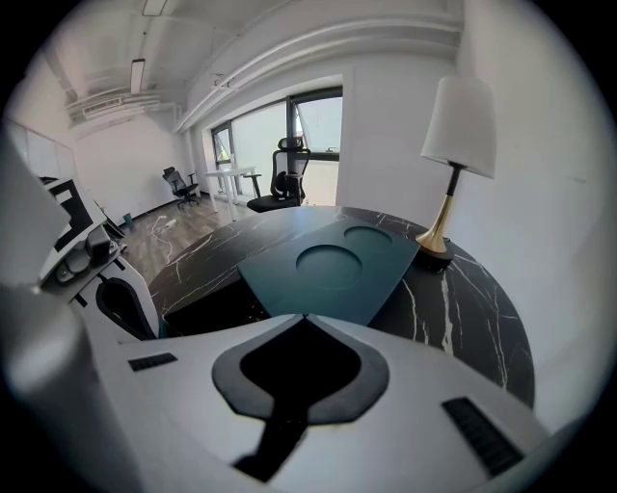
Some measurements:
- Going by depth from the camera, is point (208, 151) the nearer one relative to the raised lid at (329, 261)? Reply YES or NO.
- NO
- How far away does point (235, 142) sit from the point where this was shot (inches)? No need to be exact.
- 102 inches, roughly.
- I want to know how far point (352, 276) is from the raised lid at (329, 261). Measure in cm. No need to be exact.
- Looks like 4 centimetres.
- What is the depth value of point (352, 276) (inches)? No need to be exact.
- I'd estimate 6 inches.
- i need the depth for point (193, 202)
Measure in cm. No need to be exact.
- Somewhere near 337 centimetres.
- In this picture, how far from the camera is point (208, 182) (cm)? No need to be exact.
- I'd estimate 253 centimetres.
